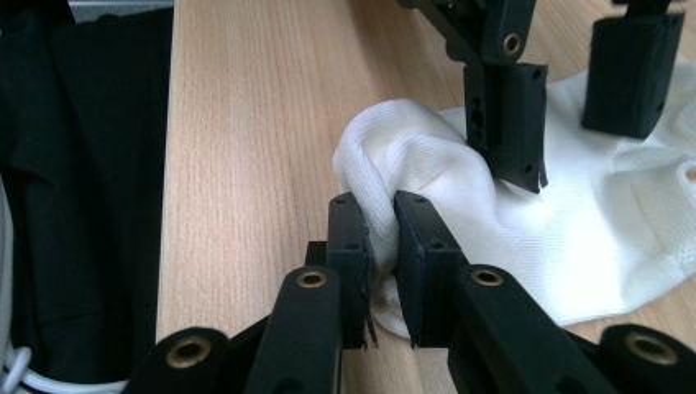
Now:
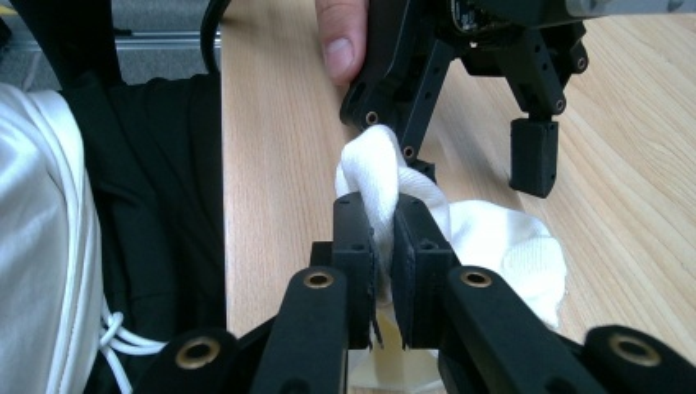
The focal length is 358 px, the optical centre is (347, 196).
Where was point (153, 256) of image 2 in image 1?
[86, 257]
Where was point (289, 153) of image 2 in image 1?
[268, 107]
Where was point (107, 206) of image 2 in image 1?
[21, 186]
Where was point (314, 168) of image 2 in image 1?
[305, 129]
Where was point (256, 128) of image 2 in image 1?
[221, 71]
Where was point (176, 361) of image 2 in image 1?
on the gripper
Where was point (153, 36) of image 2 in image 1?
out of view
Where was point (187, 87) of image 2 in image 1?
[146, 30]
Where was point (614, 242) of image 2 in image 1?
out of view
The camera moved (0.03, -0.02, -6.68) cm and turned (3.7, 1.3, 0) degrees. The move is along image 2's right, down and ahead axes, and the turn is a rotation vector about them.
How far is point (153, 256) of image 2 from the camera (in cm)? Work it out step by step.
In image 1: (86, 257)
Lens distortion: small
Without the rotation = (86, 257) rotated by (-3.7, -1.3, 0) degrees = (70, 282)
Shift in x = 70 - 153 = -83 px
Pixels from centre = 70 - 347 = -277 px
Depth = (focal length × move right - pixels from centre × move ahead) / shift = (358 × 0.03 - (-277) × (-6.68)) / (-83) = (10.74 - 1850.36) / (-83) = -1839.62 / (-83) = 22.2 cm
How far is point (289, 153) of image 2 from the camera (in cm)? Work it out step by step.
In image 1: (268, 107)
Lens distortion: small
Without the rotation = (268, 107) rotated by (-3.7, -1.3, 0) degrees = (261, 131)
Shift in x = 261 - 289 = -28 px
Pixels from centre = 261 - 347 = -86 px
Depth = (focal length × move right - pixels from centre × move ahead) / shift = (358 × 0.03 - (-86) × (-6.68)) / (-28) = (10.74 - 574.48) / (-28) = -563.74 / (-28) = 20.1 cm
